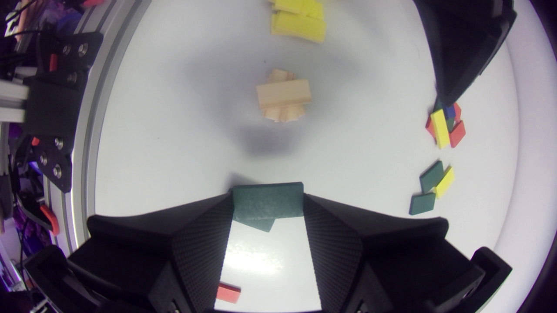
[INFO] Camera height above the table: 16.2 centimeters
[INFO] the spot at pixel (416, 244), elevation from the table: 11.7 centimeters
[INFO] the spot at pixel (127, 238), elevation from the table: 11.4 centimeters
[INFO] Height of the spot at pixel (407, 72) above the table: 0.0 centimeters
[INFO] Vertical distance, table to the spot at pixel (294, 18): 1.8 centimeters
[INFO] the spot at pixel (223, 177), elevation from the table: 0.0 centimeters
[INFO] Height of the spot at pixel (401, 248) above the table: 11.6 centimeters
